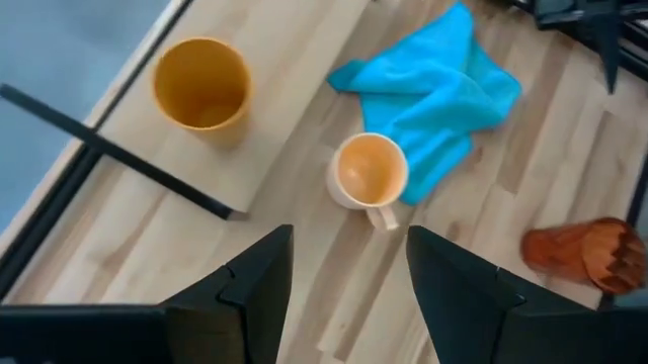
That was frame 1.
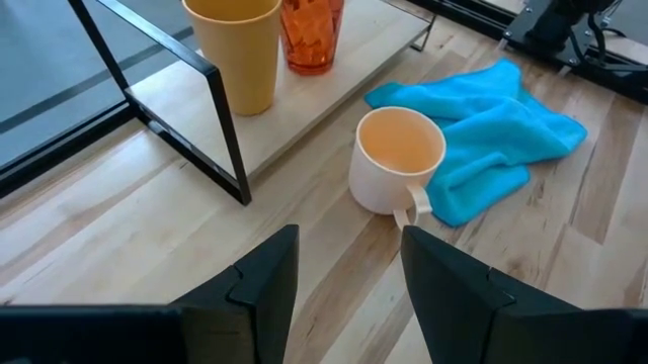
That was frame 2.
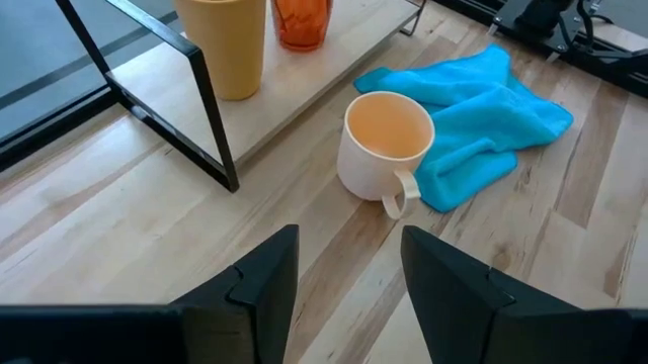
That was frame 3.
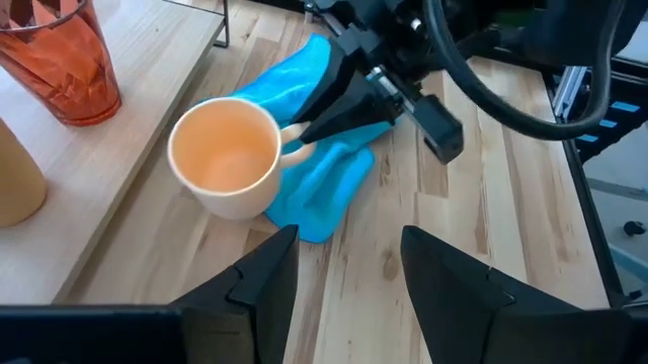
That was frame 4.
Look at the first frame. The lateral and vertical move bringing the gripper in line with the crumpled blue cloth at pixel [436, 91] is 14.6 cm to the right and 2.2 cm up.
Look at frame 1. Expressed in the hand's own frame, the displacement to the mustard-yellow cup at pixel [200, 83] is 14.5 cm to the left, 3.9 cm up and 26.8 cm forward.
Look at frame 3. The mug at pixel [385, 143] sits 28.0 cm from the gripper's fingertips.
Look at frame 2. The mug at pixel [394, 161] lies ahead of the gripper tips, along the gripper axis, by 27.3 cm.
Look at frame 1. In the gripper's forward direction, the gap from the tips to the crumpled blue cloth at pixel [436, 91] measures 39.2 cm.
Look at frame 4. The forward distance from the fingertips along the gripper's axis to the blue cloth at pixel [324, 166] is 26.5 cm.
